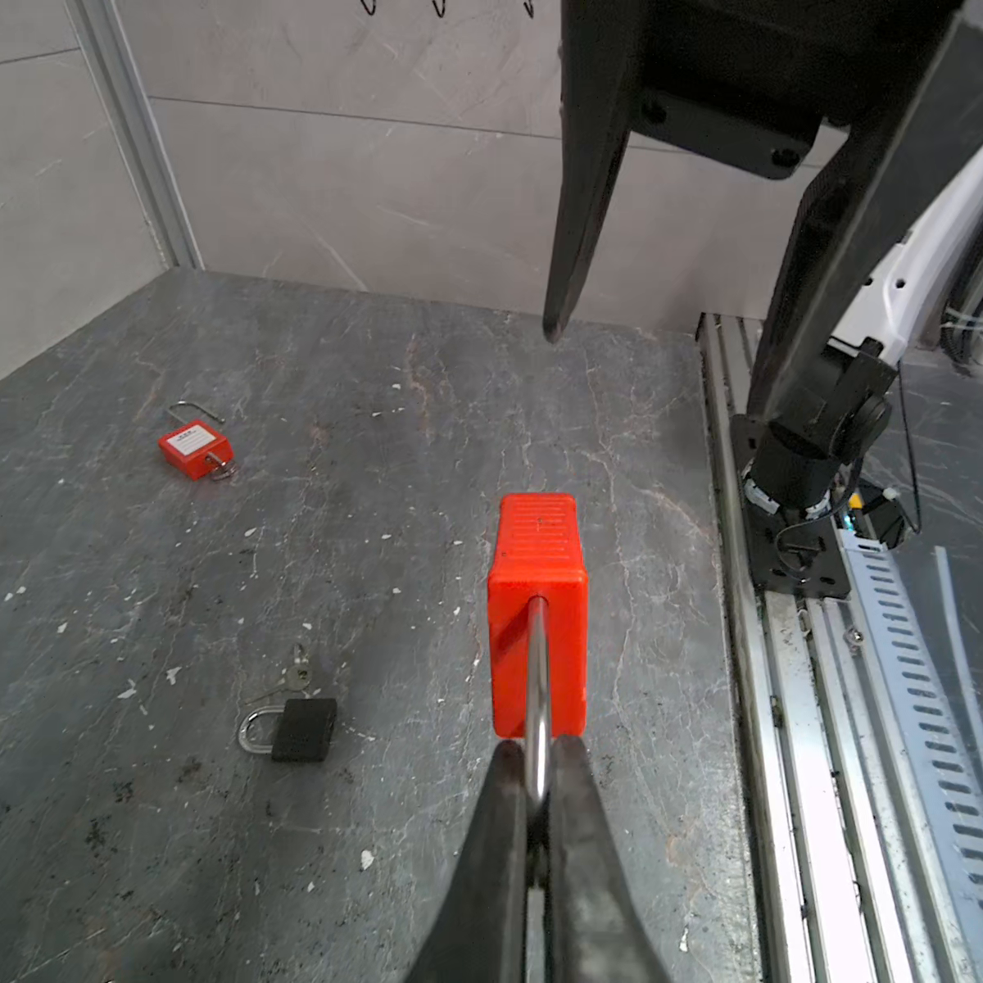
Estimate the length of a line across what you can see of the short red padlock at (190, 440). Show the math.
Actual size ≈ 6.0 cm
Edge pixels: (158, 440), (228, 440)
Size in the image = 228 − 158 = 70 px
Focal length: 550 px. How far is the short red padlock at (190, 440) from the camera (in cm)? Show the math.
Distance from the camera = focal length × actual size / size in the image = 550 × 6.0 / 70 = 47.1 cm
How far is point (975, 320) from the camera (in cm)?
64.9
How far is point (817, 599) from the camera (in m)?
0.41
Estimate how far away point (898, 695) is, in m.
0.36
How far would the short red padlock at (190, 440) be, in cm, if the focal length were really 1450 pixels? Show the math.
Distance from the camera = focal length × actual size / size in the image = 1450 × 6.0 / 70 = 124.3 cm
